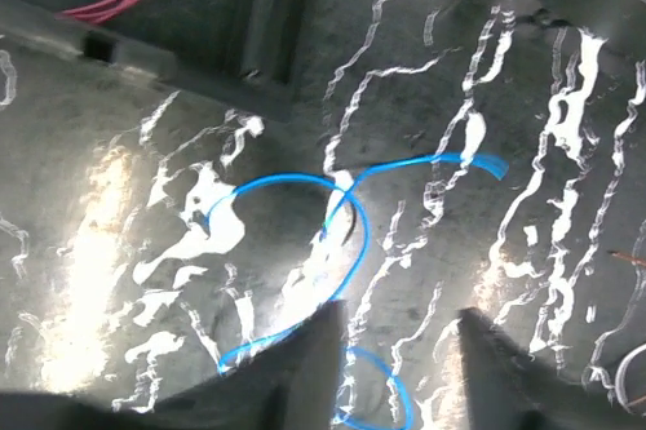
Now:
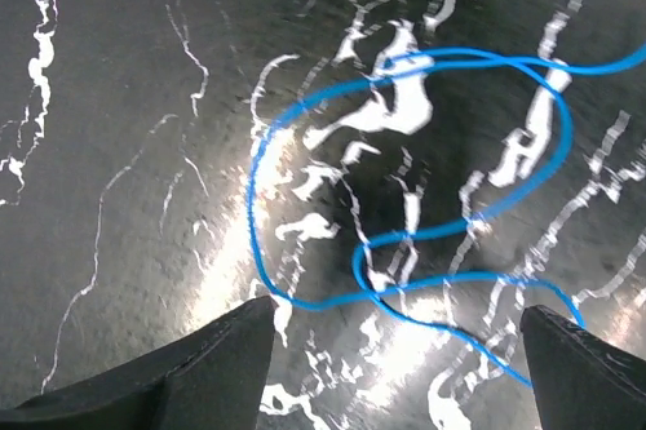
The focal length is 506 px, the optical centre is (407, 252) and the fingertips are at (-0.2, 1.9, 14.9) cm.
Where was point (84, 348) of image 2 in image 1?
out of view
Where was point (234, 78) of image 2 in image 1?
[52, 235]
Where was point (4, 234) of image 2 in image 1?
out of view
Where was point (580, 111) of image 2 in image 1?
[367, 207]
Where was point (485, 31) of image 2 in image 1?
[274, 159]
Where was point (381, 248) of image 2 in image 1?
[224, 346]
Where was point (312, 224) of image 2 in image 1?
[159, 341]
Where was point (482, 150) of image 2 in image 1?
[293, 252]
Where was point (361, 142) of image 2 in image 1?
[188, 266]
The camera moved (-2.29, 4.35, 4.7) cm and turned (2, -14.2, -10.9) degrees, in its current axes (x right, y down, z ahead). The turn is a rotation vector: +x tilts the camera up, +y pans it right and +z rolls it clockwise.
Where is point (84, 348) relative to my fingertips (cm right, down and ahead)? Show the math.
Same point in image 1: out of view, so can't triangulate
Depth ~ 20.6 cm
Right of the camera ~ -13.3 cm
Down from the camera ~ 3.9 cm
From the fingertips = (right, down, depth) - fingertips = (-13.3, 3.9, 20.6) - (-0.2, 1.9, 14.9) = (-13.1, 2.0, 5.7) cm
Between the fingers? no
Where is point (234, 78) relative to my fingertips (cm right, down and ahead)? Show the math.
Same point in image 1: (52, 235)
Lens distortion: small
With the camera's turn undone = (52, 235) rotated by (-2, 14.2, 10.9) degrees = (221, 206)
Disparity in y = 206 - 78 = 128 px
Pixels from centre = 206 - 252 = -46 px
Depth = (focal length * move down - pixels from centre * move ahead) / disparity = (506 * 4.35 - (-46) * 4.7) / 128 = (2201.1 - (-216.2)) / 128 = 2417.3 / 128 = 18.9 cm
Right of the camera = (x - centre x) * depth / focal length = (234 - 407) * 18.9 / 506 = -6.5 cm
Down from the camera = (y - centre y) * depth / focal length = (78 - 252) * 18.9 / 506 = -6.5 cm
From the fingertips = (right, down, depth) - fingertips = (-6.5, -6.5, 18.9) - (-0.2, 1.9, 14.9) = (-6.3, -8.4, 4.0) cm
Between the fingers? no
